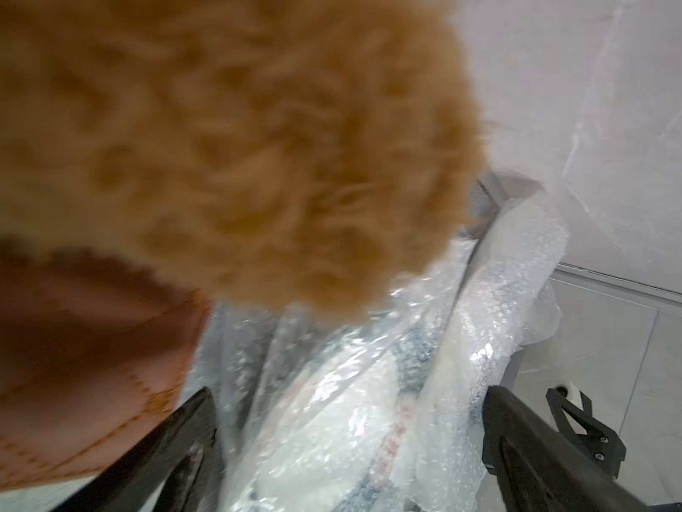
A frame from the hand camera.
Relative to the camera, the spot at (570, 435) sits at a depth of 27 centimetres.
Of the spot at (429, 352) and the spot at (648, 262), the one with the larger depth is the spot at (648, 262).
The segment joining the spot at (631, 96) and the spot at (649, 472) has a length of 68 centimetres.
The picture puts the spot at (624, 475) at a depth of 53 centimetres.
